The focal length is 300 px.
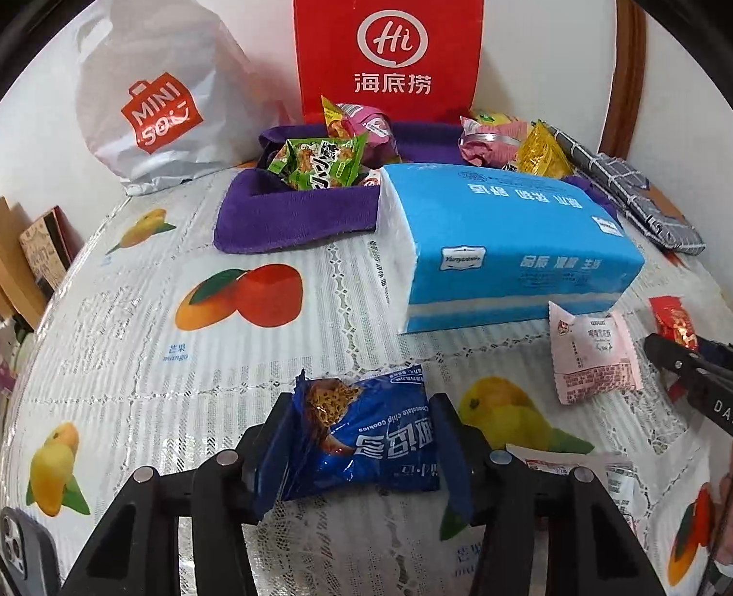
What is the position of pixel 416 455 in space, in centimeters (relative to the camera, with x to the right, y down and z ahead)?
(1.8, 5.5, 9.3)

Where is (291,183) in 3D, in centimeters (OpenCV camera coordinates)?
(-5.6, -8.7, 20.8)

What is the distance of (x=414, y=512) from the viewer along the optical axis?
0.086 m

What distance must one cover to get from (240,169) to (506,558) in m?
0.375

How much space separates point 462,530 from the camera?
0.079 meters

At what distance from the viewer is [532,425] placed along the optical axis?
0.110m

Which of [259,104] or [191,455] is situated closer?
[191,455]

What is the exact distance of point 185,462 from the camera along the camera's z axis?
9.6cm

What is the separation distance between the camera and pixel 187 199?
266mm

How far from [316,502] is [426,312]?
0.093 metres

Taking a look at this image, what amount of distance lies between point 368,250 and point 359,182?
5.6 cm

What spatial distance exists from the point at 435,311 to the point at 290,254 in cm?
10.6

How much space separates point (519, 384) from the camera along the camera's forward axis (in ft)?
0.414

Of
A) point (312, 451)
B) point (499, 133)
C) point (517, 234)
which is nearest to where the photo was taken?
point (312, 451)

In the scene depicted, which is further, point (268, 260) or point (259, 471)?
point (268, 260)

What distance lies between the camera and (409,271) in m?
0.117

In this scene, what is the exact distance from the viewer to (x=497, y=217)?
0.120 metres

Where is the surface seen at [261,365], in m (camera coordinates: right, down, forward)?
(-0.050, 0.032, 0.133)

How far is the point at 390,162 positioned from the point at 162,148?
0.269 m

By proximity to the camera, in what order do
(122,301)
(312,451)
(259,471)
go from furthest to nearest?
(122,301), (312,451), (259,471)

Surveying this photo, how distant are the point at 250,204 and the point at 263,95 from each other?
0.231 metres

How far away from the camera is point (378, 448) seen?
92 millimetres
